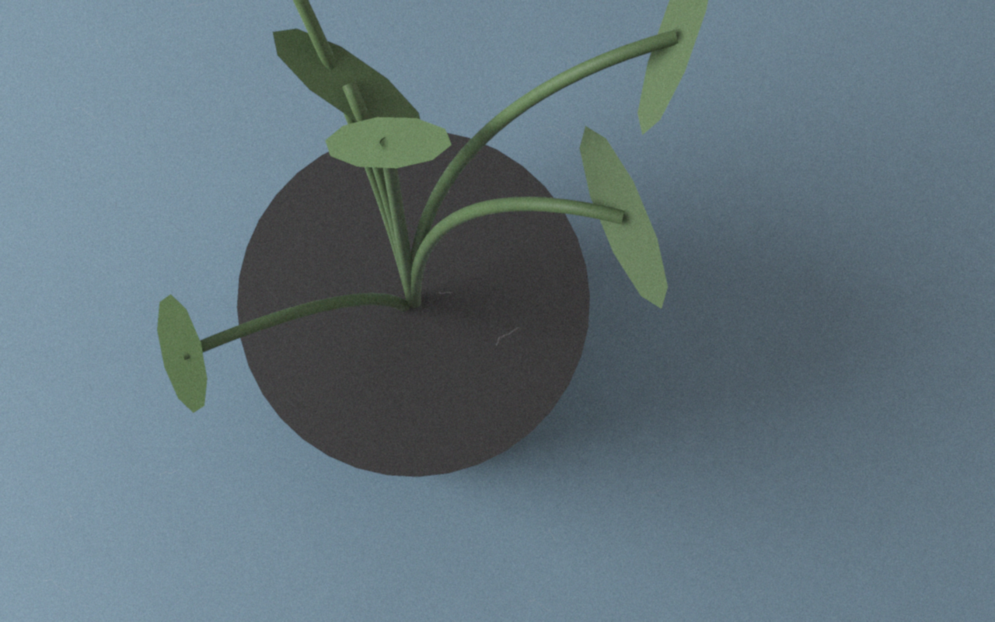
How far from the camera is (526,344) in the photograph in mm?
1234

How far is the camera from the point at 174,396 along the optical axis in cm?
133.8

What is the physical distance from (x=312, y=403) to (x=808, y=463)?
7.86 inches

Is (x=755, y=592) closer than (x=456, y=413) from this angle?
No

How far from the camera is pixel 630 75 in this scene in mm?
1357

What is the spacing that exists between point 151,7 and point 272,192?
0.269 feet

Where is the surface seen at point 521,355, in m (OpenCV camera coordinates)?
(0.008, 0.015, 1.233)

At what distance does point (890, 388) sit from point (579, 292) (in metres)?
0.154

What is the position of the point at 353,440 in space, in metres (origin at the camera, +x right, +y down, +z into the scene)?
(-0.047, 0.042, 1.229)

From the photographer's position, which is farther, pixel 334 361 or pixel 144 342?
pixel 144 342

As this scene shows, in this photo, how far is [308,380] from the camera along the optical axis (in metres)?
1.232

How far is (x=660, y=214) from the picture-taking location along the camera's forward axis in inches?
53.06

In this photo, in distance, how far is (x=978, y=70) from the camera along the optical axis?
1.356m

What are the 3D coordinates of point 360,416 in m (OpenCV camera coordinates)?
(-0.045, 0.035, 1.230)

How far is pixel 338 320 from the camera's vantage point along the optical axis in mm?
1236

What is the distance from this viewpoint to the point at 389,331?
4.052 ft

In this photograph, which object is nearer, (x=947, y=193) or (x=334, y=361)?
(x=334, y=361)

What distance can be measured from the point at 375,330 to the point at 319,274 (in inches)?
1.03

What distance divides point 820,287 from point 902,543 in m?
0.096

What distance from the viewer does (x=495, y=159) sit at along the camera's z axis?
1245 millimetres

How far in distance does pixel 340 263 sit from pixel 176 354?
0.098m
